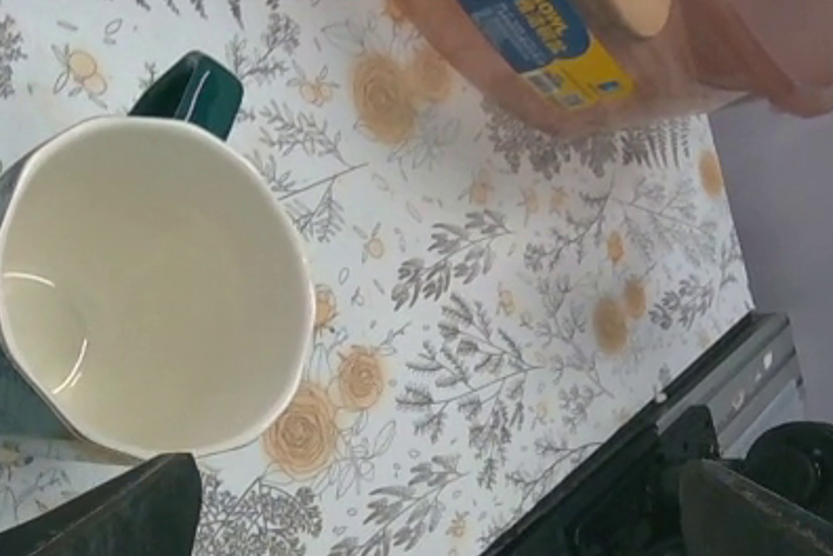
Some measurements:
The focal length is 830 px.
Is the mug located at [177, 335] still farther away than 5 cm along the line the tool tip is pointing?
A. Yes
B. No
Answer:
A
What side-to-side motion aligns the claw with the mug?
A. left: 7.9 cm
B. right: 7.9 cm
Answer:
A
